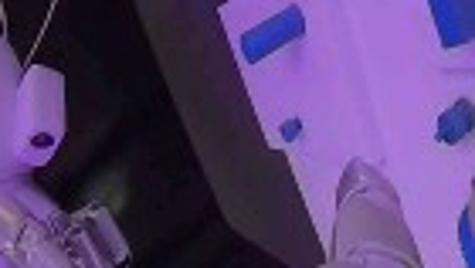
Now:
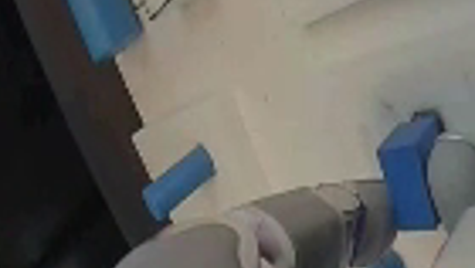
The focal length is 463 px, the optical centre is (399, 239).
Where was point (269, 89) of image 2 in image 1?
out of view
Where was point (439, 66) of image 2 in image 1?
out of view
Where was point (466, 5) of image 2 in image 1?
out of view
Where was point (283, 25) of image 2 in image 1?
out of view
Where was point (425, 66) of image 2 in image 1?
out of view
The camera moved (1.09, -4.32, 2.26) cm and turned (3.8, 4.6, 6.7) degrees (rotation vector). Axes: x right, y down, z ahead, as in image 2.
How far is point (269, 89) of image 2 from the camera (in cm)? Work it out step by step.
In image 1: out of view, so can't triangulate
Depth ≈ 18.2 cm
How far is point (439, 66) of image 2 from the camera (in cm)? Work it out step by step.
In image 1: out of view, so can't triangulate
Depth ≈ 12.2 cm
